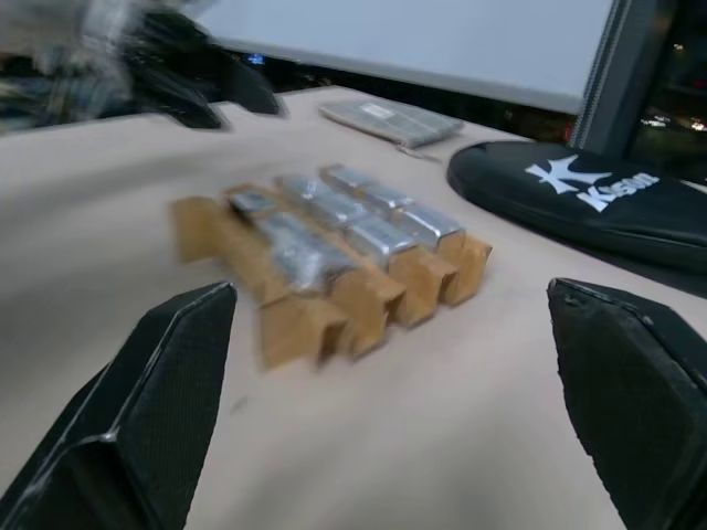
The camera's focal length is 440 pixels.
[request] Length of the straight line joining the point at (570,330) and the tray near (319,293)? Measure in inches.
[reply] A string stretched from the point at (570,330) to the tray near (319,293) would measure 6.8 in.
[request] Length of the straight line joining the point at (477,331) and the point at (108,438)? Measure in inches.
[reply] A string stretched from the point at (477,331) to the point at (108,438) would measure 10.3 in.
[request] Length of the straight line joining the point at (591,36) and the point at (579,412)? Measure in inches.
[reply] A string stretched from the point at (591,36) to the point at (579,412) would measure 33.1 in.
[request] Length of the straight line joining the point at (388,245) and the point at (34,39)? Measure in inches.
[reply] A string stretched from the point at (388,245) to the point at (34,39) would measure 11.0 in.
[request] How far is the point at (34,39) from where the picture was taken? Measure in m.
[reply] The point at (34,39) is at a depth of 0.298 m.
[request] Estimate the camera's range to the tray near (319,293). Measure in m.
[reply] The tray near (319,293) appears at a camera distance of 0.249 m.
